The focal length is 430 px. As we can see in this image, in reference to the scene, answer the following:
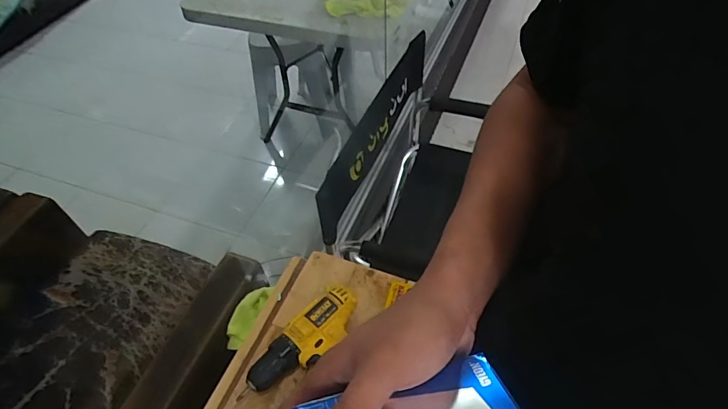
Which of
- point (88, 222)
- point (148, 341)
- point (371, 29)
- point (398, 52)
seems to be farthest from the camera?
point (398, 52)

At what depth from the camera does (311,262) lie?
29.32 inches

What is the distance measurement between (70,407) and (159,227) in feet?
2.722

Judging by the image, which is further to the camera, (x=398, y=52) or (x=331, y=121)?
(x=398, y=52)

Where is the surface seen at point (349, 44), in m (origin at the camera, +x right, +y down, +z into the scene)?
(-0.045, -0.501, 1.351)

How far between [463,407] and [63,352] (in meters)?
1.219

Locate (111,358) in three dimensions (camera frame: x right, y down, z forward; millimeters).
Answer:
(-631, 386, 1081)

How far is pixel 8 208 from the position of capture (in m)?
1.213

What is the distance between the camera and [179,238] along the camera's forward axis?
1.721m

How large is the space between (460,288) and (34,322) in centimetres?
133.0

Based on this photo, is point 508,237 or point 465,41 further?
point 465,41

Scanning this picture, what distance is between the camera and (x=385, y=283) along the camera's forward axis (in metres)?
0.716

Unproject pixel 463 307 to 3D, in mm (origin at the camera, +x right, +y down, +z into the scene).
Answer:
(61, 64, 268)

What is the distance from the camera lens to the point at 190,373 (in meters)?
0.876

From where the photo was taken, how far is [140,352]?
3.556ft

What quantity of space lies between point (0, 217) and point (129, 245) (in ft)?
1.070

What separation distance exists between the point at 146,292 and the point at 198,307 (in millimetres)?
356

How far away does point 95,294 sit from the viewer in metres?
1.206

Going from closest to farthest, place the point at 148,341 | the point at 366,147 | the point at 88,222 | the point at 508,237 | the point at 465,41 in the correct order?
the point at 508,237 < the point at 366,147 < the point at 148,341 < the point at 88,222 < the point at 465,41

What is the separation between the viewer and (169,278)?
122.6cm

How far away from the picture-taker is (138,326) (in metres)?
1.132

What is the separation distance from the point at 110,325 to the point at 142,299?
0.318ft
